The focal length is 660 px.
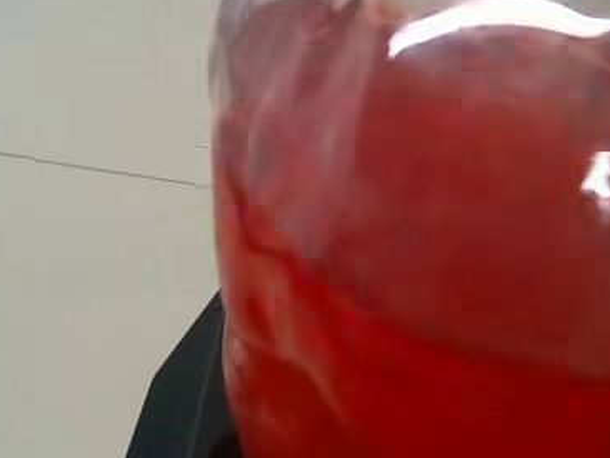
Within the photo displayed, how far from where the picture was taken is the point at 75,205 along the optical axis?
256mm

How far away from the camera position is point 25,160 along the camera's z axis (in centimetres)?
28.2

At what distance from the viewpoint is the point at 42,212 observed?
0.252m

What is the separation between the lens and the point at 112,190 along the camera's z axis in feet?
0.866
